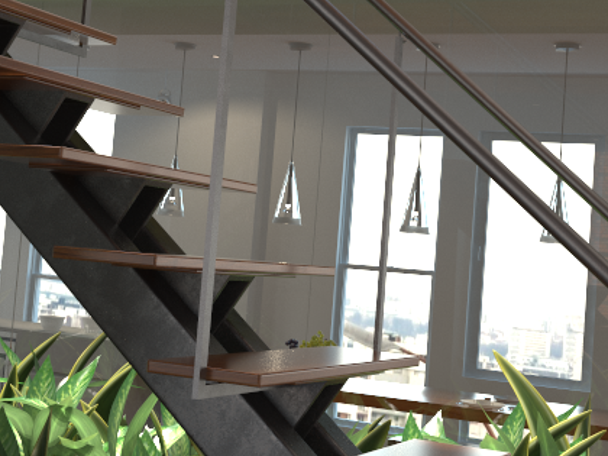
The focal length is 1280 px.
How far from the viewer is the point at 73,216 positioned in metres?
2.40

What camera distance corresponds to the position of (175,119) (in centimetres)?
459

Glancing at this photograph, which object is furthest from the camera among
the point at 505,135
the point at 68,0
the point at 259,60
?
the point at 68,0

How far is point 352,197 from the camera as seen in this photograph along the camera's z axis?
430 centimetres

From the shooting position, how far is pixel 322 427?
2392 millimetres

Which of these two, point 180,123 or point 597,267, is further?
point 180,123

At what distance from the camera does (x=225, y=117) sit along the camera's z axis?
200 cm

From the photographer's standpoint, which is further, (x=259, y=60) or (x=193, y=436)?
(x=259, y=60)

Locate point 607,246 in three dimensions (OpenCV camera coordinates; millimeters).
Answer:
(915, 54, 3970)

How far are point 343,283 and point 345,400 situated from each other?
382 mm

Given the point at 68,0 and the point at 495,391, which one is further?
the point at 68,0

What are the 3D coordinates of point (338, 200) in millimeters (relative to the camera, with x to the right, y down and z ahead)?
(113, -94, 4322)

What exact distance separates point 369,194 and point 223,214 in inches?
21.4

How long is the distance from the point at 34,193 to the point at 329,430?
2.35 feet

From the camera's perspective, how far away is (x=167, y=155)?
4591 millimetres

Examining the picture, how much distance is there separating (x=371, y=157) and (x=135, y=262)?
230 centimetres

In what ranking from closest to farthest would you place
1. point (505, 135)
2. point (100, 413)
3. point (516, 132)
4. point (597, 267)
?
point (597, 267), point (516, 132), point (100, 413), point (505, 135)

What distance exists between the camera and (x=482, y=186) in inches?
163

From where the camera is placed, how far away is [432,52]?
8.81ft

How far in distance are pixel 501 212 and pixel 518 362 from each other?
0.47 metres

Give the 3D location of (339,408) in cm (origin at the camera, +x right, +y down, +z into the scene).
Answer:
(11, 59, 428)

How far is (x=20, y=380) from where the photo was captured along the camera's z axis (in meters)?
4.33

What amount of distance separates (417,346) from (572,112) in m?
0.89
